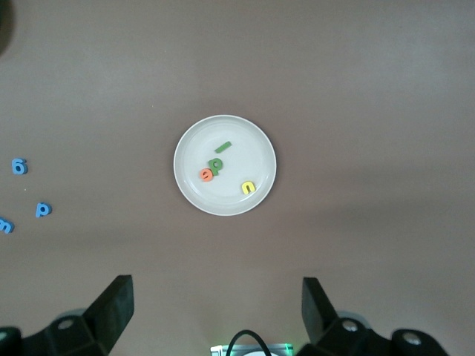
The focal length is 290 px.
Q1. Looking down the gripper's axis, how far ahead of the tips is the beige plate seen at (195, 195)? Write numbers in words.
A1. Seventeen inches.

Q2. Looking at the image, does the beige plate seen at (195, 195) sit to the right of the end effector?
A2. No.

